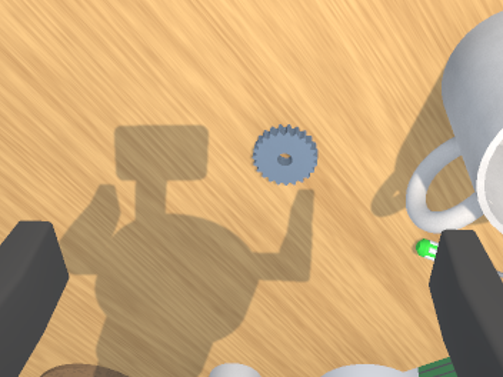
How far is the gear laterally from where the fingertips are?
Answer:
0.3 in right
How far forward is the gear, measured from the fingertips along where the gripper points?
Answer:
5.7 in
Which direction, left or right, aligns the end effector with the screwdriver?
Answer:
right
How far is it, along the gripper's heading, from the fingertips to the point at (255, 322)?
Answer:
6.0 in
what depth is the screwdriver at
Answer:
12.8 in
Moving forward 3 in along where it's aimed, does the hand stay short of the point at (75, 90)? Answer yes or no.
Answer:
yes
